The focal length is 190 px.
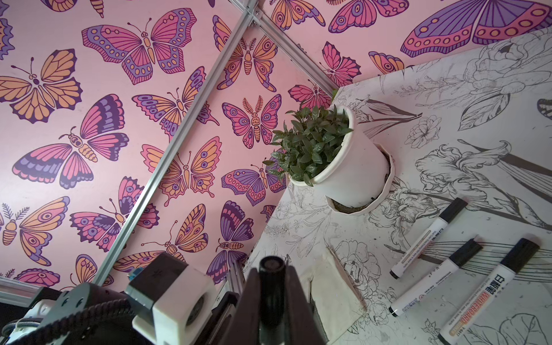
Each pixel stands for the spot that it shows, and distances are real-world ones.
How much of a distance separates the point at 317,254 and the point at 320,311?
10.2 cm

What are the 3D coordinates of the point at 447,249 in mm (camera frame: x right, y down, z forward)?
(237, 102, 260)

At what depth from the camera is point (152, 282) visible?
0.123 meters

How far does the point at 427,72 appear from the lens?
41.2cm

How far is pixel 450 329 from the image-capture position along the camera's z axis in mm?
216

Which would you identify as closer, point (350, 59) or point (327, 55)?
point (350, 59)

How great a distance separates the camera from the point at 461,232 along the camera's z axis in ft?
0.839

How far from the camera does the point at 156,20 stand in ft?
1.832

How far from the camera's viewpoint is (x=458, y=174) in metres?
0.288

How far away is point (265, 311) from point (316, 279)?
36.9cm

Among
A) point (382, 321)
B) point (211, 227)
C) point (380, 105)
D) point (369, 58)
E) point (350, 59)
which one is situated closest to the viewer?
point (382, 321)

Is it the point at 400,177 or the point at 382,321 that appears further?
the point at 400,177

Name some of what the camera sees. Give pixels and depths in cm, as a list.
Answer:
- cap (271,264): 8.3 cm

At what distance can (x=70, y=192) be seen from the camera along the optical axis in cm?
56.2

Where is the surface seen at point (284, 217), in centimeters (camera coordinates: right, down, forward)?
(4.2, 14.6, 61.5)

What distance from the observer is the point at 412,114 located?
0.399 meters

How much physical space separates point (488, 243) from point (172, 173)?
710 mm

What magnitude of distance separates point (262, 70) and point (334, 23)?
257mm
